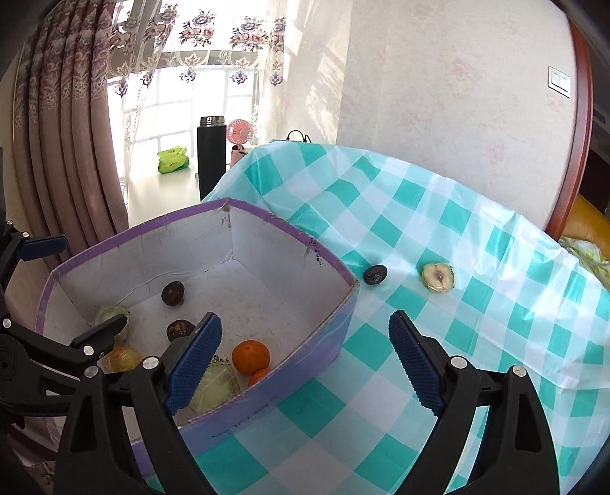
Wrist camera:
Query: ok so the glossy teal-and-white checked cloth at (477, 342) and the spot at (354, 79), which one is further away from the camera in this shot
Result: The spot at (354, 79).
Query: ok so the pink fan at (240, 134) and the spot at (254, 420), which one is further away from the camera in this shot
Result: The pink fan at (240, 134).
Query: ok so the spot at (499, 242) and the spot at (107, 289), which one is further away from the camera in this shot
Result: The spot at (499, 242).
Query: ok so the spot at (211, 283) and the spot at (485, 386), which one is further away from the camera in this shot
Result: The spot at (211, 283).
